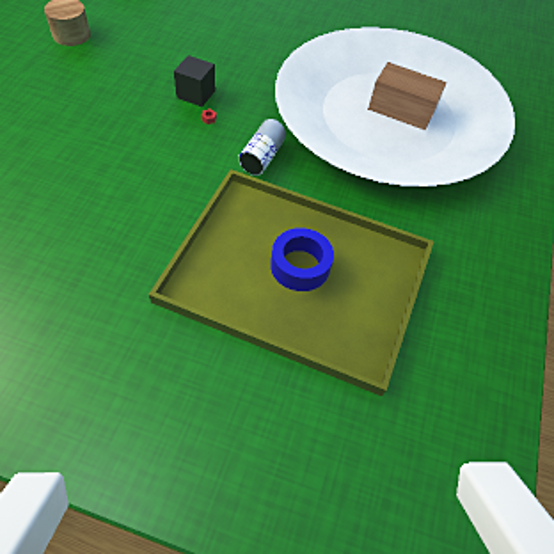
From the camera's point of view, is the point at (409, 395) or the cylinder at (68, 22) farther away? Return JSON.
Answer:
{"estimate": "cylinder at (68, 22)"}
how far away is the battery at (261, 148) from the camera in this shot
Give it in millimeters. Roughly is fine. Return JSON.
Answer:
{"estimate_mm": 451}
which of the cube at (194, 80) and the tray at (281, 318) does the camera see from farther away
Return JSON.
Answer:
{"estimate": "cube"}
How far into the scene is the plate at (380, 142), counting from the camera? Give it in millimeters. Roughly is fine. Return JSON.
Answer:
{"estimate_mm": 499}
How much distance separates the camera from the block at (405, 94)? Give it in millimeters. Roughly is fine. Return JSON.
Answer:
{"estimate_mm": 497}
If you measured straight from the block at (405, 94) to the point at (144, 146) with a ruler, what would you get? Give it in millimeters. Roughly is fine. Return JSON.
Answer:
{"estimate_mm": 257}
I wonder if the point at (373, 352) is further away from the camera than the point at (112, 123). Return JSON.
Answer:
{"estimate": false}
